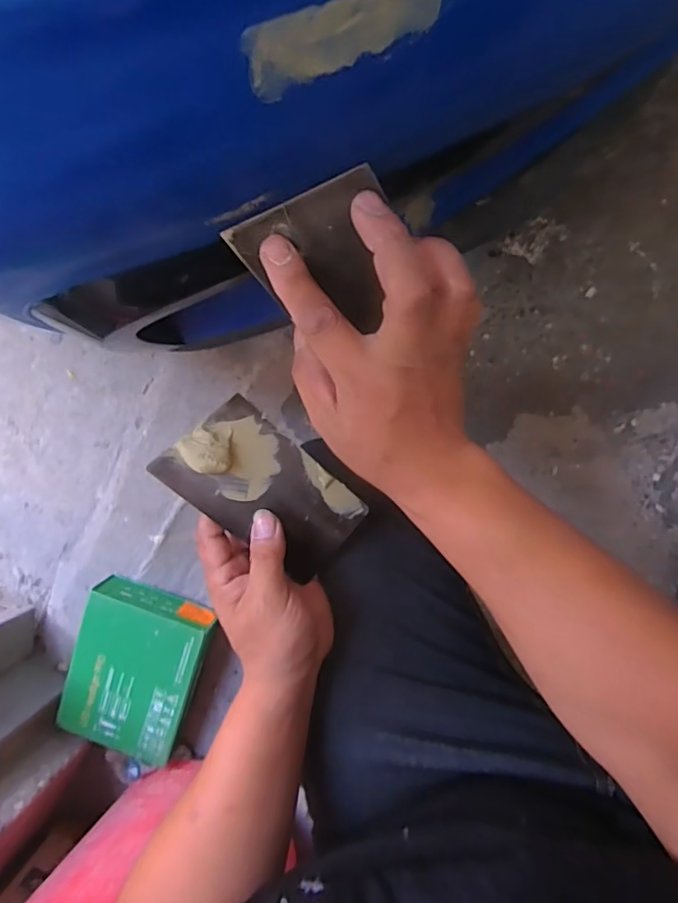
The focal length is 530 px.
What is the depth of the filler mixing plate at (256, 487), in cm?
35.6
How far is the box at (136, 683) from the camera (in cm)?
74.0
